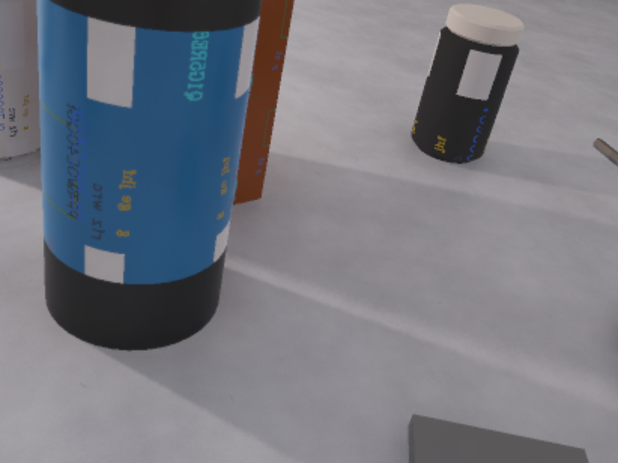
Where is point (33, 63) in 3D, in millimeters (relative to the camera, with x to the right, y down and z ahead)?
(-168, -103, 413)

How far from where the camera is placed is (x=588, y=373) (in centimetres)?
36.9

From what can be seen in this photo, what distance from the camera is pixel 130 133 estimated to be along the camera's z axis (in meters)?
0.260

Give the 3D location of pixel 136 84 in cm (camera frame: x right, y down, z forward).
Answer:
(-6.4, -5.4, 24.9)

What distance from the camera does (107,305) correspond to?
1.007 ft

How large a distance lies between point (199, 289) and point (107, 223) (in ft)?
0.196

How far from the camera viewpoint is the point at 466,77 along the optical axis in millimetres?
511

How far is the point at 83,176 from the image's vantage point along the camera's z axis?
10.76 inches

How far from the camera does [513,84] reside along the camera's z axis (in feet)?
2.470

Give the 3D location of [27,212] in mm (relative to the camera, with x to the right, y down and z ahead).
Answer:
(-164, -11, 397)

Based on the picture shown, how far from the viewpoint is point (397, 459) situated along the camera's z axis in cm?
29.9

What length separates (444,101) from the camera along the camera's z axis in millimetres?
528

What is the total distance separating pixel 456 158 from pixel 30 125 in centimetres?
31.7

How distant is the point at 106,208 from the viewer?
0.279 m
